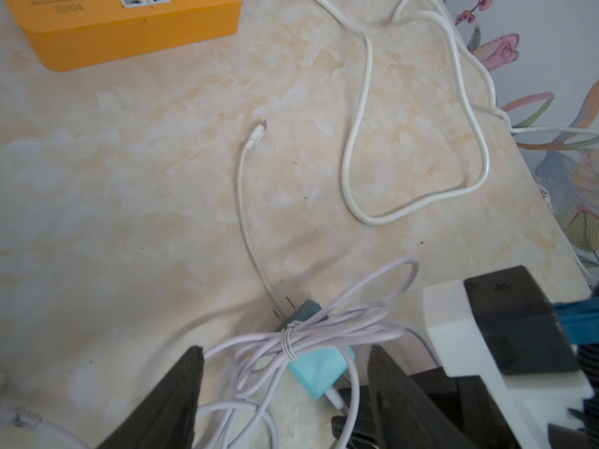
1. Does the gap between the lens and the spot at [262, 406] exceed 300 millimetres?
No.
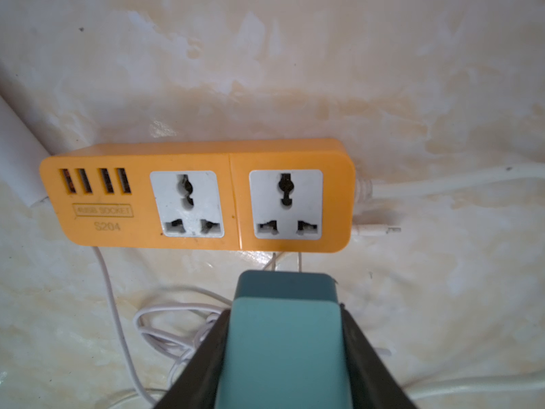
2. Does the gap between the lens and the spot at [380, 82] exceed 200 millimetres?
No.
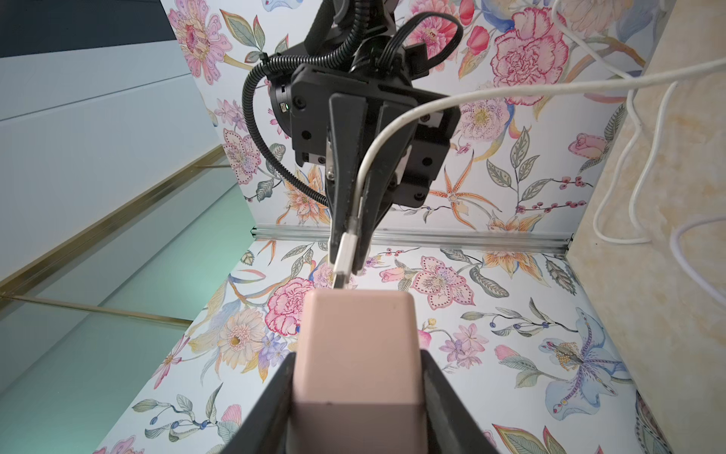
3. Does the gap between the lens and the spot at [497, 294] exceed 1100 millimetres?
No.
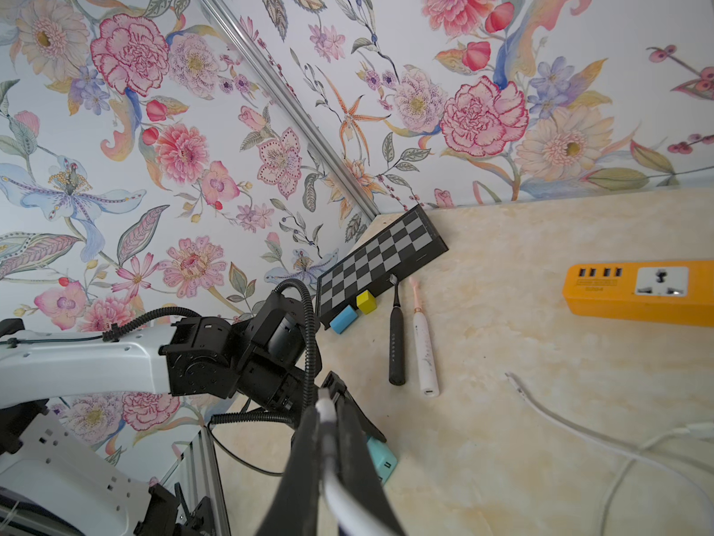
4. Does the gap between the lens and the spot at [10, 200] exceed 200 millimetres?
Yes.
